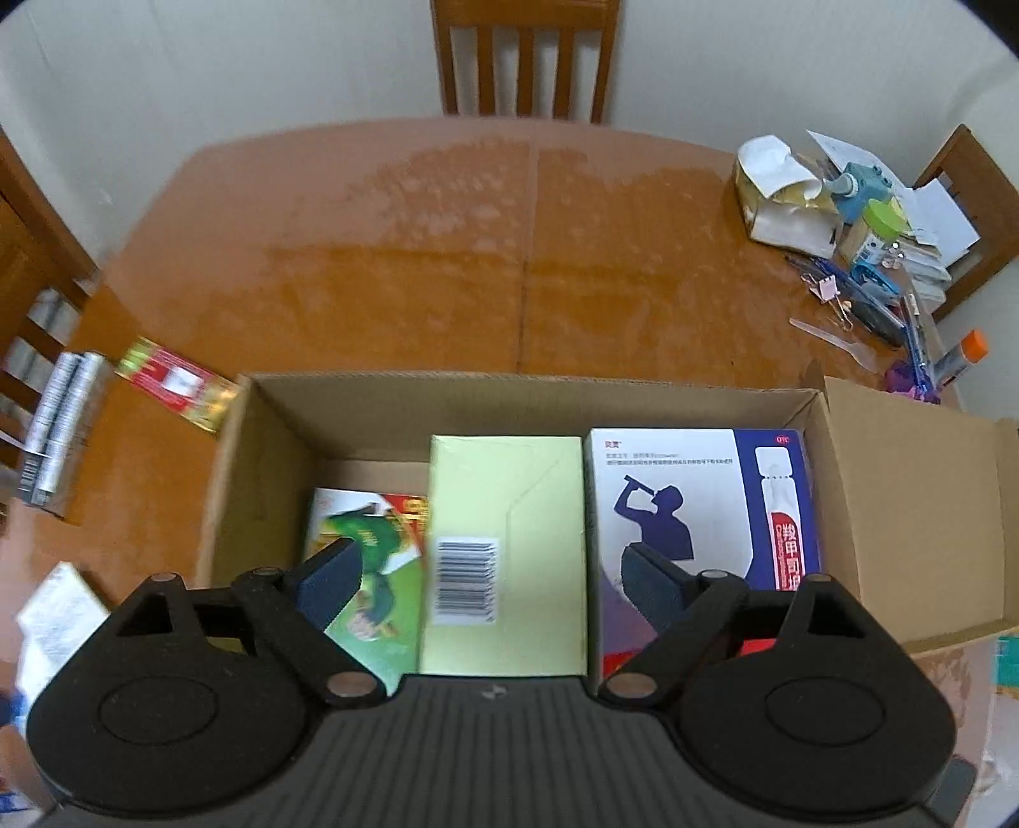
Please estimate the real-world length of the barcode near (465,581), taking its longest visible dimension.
3.5 cm

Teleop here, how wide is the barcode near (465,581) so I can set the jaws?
2.4 cm

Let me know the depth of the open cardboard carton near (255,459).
19.6 cm

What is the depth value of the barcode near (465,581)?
18.1 cm

